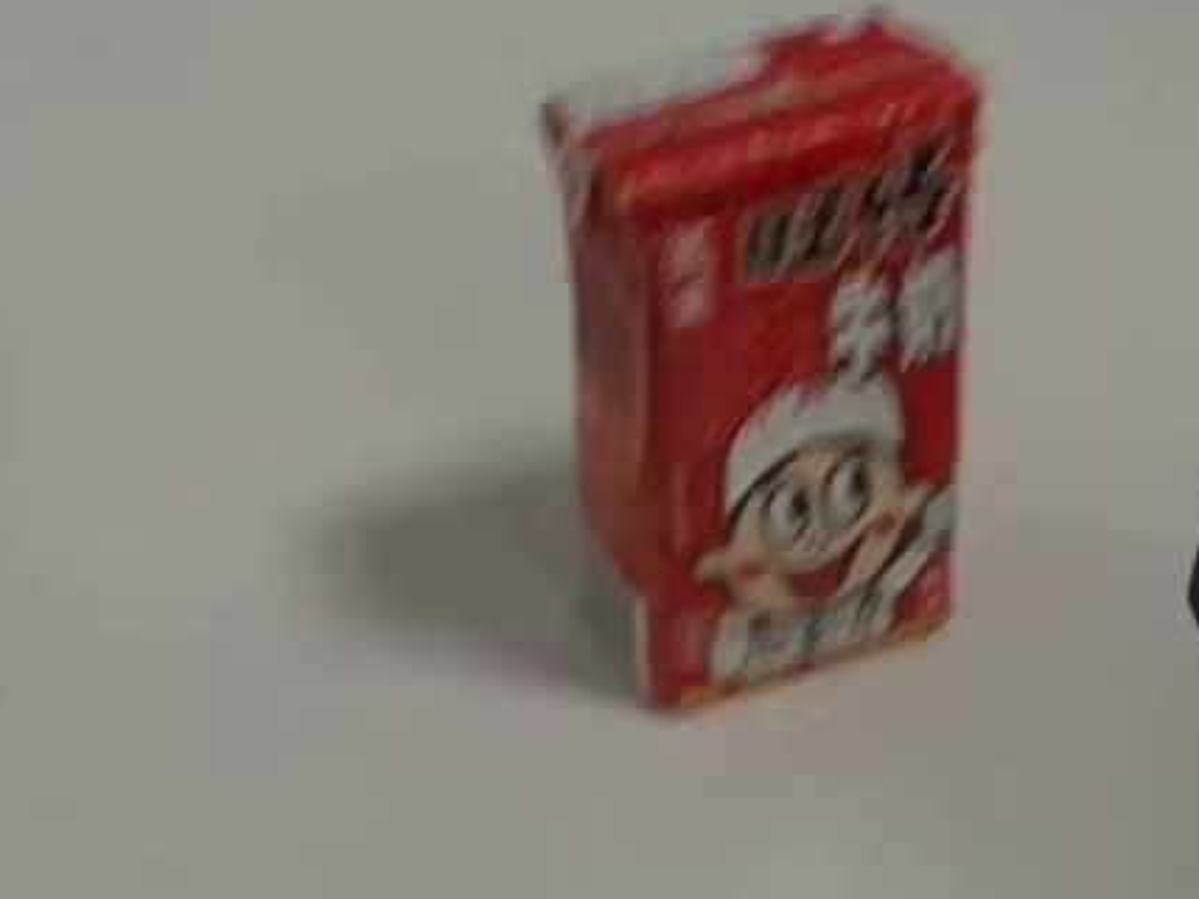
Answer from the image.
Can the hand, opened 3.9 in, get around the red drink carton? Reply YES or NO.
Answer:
YES
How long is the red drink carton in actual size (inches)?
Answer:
3.4
